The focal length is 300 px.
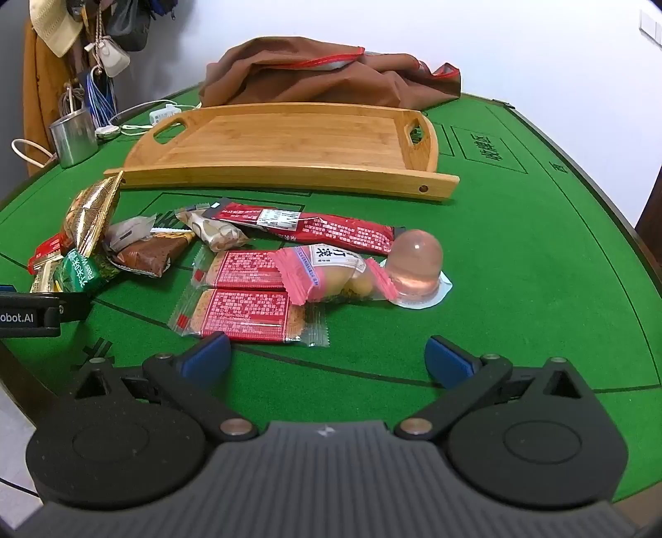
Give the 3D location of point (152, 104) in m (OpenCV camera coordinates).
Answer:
(-0.466, -0.428, 0.655)

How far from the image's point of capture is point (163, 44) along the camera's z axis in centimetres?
81.2

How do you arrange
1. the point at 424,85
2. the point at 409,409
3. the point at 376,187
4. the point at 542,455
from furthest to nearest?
the point at 424,85
the point at 376,187
the point at 409,409
the point at 542,455

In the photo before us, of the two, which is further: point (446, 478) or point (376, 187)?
point (376, 187)

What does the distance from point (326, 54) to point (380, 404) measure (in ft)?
1.728

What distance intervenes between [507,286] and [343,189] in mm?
162

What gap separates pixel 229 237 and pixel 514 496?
208 mm

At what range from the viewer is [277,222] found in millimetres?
217

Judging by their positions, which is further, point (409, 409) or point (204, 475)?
point (409, 409)

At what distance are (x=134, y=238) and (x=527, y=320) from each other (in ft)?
0.929

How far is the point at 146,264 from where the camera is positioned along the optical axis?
0.180 meters

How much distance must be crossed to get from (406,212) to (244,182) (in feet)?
0.494

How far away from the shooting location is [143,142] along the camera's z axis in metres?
0.322

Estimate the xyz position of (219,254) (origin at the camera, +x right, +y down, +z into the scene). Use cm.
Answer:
(-7.4, -0.6, 20.6)

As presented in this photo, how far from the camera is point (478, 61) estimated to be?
2.228ft

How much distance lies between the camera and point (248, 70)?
0.413 m

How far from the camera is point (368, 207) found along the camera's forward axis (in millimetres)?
262

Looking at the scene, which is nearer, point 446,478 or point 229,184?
point 446,478

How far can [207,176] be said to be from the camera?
276mm

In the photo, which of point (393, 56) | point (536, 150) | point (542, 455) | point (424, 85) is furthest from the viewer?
point (424, 85)

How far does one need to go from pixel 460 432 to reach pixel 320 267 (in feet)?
0.391

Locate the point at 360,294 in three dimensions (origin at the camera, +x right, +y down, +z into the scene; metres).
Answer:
(0.019, 0.017, 0.175)

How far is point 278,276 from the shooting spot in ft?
0.618
